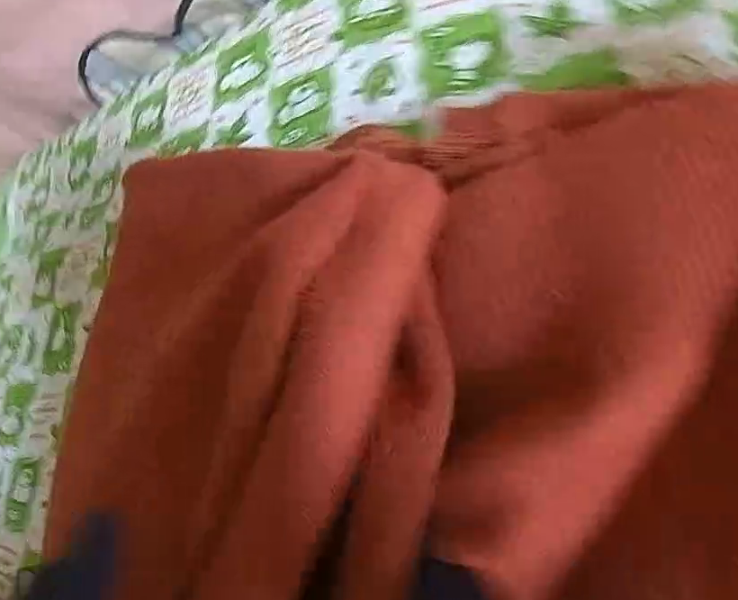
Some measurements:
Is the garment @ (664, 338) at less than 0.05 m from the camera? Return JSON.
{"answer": false}

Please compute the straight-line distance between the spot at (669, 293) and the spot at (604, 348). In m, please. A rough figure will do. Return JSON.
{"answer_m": 0.02}

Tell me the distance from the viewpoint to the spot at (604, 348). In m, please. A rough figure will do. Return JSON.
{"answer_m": 0.11}

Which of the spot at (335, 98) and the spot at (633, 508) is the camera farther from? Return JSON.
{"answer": "spot at (335, 98)"}

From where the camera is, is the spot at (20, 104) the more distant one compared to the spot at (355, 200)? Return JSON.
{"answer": true}

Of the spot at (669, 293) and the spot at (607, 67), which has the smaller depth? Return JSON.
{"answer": "spot at (669, 293)"}

